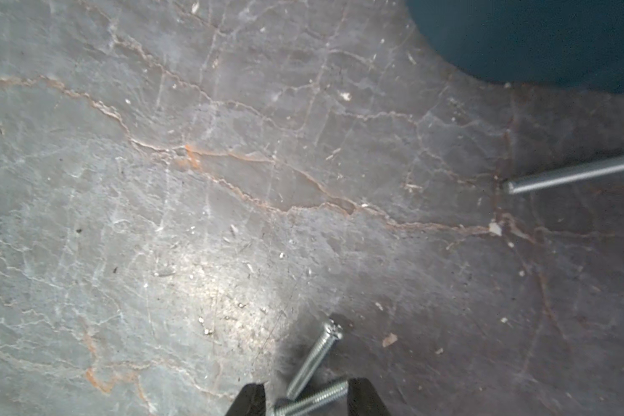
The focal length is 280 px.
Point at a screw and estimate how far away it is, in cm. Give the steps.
Position in the image: (333, 331)
Endpoints: (292, 400), (337, 323)
Apparent span = √((337 - 292)² + (400 - 323)²) = 89 px
Physical span ≈ 3.6 cm
Distance from the camera = focal length · physical span / apparent span = 280 · 3.6 / 89 = 11.3 cm
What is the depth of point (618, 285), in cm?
9.8
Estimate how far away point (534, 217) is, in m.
0.101
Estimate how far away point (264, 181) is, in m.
0.113
